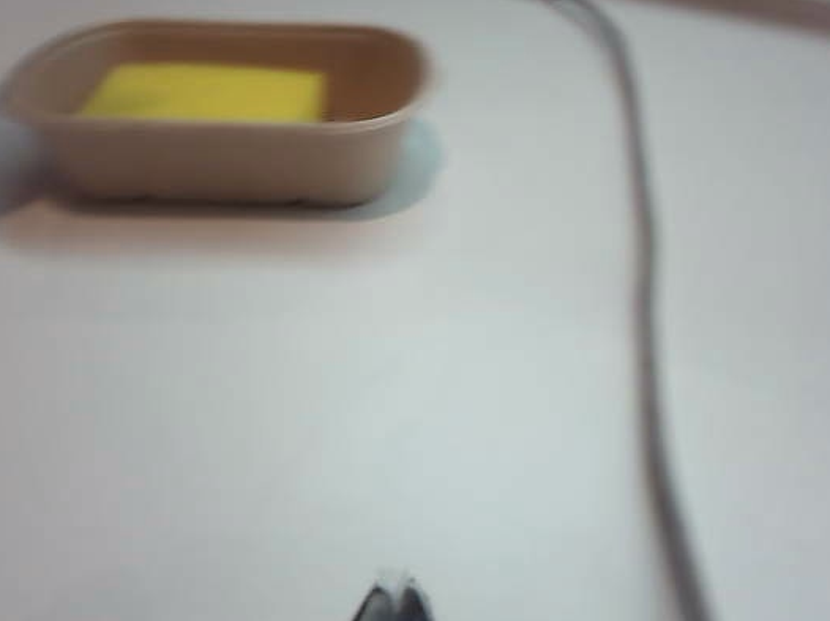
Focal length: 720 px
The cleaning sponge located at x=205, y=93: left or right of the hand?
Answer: Going by the photo, left.
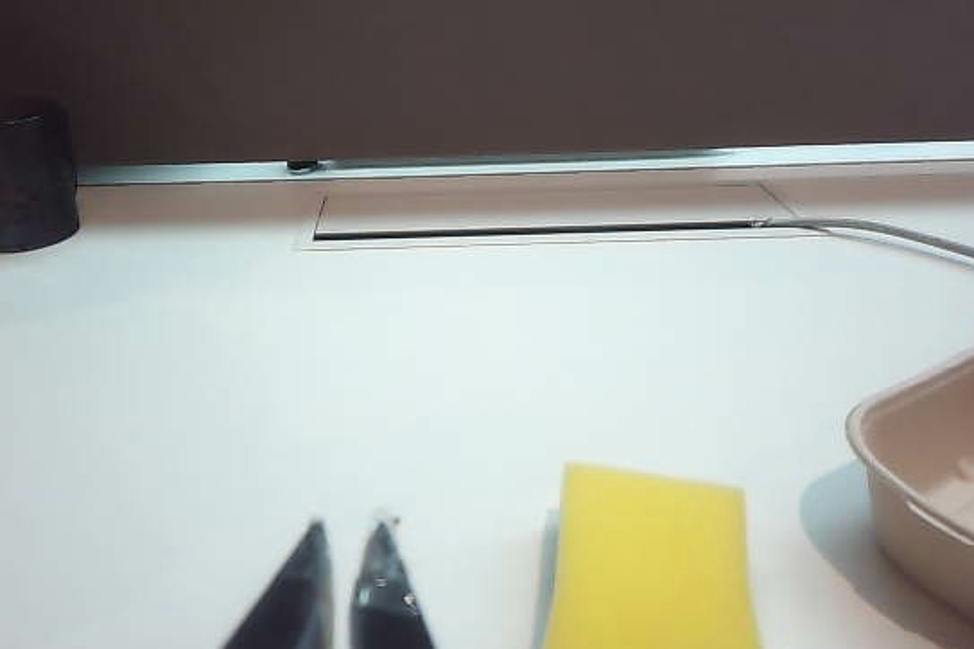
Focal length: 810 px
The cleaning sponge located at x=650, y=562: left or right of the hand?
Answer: Going by the photo, right.
